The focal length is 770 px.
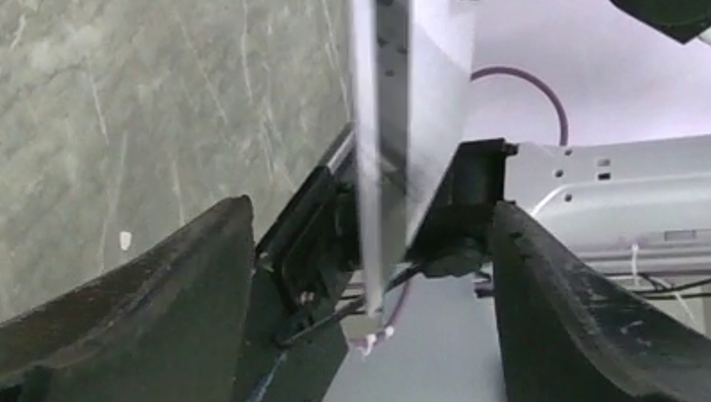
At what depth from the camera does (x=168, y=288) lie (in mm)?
99

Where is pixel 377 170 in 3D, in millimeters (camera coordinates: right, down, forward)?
(4, -5, 122)

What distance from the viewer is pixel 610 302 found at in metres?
0.093

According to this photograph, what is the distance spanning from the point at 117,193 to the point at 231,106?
0.120 meters

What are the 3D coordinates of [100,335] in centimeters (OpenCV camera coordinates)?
(-2.7, 1.4, 8.4)

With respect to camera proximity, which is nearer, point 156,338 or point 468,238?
point 156,338

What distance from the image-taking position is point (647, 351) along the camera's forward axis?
0.256ft

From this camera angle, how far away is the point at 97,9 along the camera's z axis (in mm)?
398

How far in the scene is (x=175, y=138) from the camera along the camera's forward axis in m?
0.449

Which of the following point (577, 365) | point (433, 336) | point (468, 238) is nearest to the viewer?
point (577, 365)

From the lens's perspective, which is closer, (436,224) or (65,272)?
(65,272)

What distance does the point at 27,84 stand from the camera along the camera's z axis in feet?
1.168

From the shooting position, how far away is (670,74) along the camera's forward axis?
0.748 metres

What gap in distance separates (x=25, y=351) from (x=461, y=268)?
18.94 inches

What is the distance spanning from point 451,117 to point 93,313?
7.9 centimetres

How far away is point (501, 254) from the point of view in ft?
0.394

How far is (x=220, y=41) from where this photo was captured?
0.494 m

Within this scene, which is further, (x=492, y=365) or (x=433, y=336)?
(x=492, y=365)

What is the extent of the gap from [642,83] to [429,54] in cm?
70.5

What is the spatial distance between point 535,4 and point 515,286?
27.71 inches

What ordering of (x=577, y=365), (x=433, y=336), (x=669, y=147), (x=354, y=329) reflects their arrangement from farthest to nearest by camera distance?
(x=433, y=336) > (x=354, y=329) > (x=669, y=147) > (x=577, y=365)

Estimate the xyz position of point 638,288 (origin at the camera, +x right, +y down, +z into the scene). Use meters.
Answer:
(0.319, 0.098, 0.860)

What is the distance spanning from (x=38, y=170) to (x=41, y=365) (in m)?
0.310
